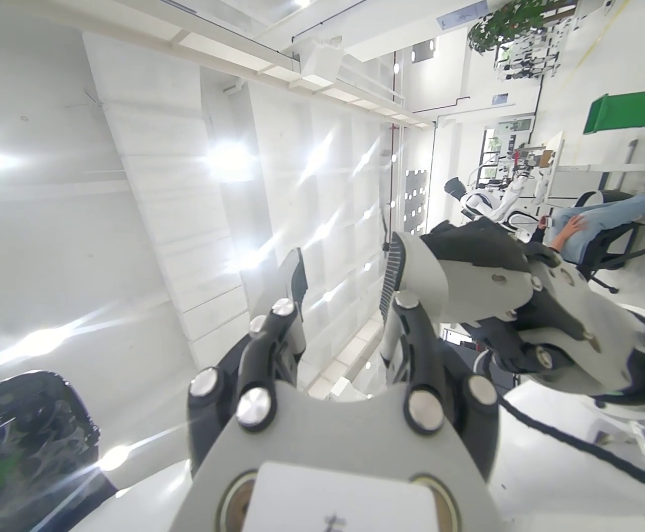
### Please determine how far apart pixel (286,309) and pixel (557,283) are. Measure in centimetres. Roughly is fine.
About 19 cm

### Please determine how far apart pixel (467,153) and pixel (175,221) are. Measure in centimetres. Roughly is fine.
About 669 cm

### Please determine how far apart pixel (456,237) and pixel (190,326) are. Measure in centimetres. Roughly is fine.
About 351 cm

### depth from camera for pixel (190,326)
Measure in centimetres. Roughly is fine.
About 285 cm

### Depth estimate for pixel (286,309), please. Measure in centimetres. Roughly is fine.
About 10 cm

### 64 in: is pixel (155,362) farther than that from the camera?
Yes

